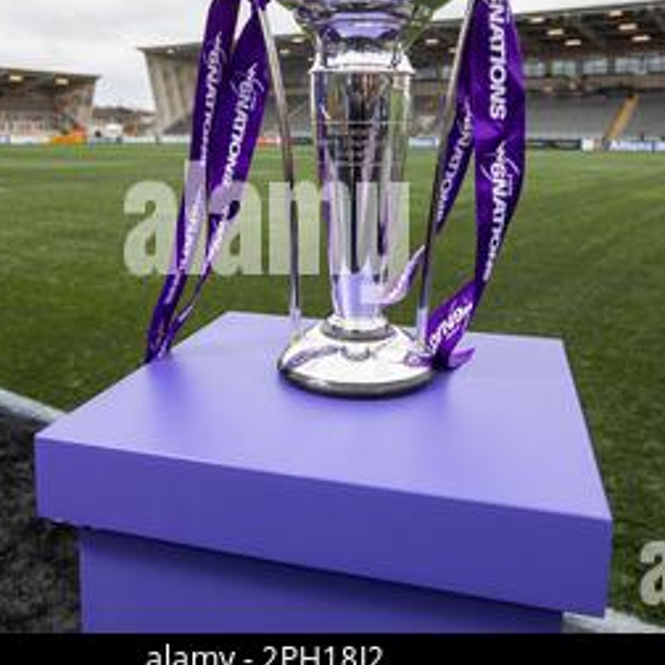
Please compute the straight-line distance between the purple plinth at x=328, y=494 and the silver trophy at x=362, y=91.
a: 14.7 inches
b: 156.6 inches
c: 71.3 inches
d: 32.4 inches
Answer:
a: 14.7 inches
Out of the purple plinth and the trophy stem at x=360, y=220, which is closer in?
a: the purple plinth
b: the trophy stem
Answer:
a: the purple plinth
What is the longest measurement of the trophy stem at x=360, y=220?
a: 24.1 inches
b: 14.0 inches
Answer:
b: 14.0 inches
